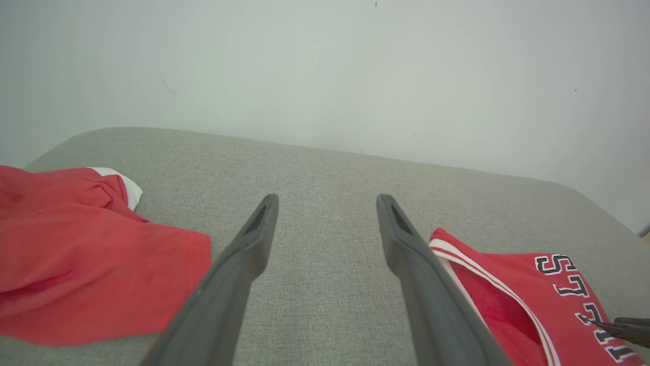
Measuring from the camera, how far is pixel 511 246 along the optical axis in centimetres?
30.8

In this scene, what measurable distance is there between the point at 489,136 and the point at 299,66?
51.4 cm

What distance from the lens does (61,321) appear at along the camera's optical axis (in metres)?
0.148

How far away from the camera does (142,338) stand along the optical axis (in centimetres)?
16.7

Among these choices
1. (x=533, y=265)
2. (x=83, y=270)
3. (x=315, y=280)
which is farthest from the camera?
(x=533, y=265)

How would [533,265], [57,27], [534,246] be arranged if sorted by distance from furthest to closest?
[57,27] → [534,246] → [533,265]

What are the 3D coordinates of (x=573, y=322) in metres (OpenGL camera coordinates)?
(0.228, -0.135, -0.211)

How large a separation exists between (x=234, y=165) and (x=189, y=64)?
29.5 cm

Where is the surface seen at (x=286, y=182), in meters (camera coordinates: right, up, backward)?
(-0.048, -0.010, -0.327)

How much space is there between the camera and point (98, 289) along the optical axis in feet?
0.503

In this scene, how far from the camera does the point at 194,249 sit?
0.209 m

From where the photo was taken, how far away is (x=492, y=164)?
0.692 m

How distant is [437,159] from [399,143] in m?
0.126

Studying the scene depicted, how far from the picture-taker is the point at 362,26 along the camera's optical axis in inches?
18.82

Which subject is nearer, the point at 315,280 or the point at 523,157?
the point at 315,280

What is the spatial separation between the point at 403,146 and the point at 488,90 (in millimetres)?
228

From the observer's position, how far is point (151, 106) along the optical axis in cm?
53.0

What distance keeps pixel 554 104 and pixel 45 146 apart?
125.0 cm

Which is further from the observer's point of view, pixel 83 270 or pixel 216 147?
pixel 216 147

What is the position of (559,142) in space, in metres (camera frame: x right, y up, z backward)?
(0.663, 0.090, -0.668)

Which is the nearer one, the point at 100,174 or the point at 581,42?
the point at 100,174

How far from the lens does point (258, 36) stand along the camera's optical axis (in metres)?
0.473

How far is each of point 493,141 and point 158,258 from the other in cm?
75.4
